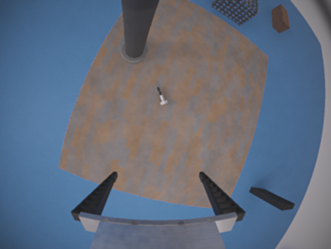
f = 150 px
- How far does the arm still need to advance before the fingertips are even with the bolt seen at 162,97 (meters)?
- 0.320 meters in the pointing direction.
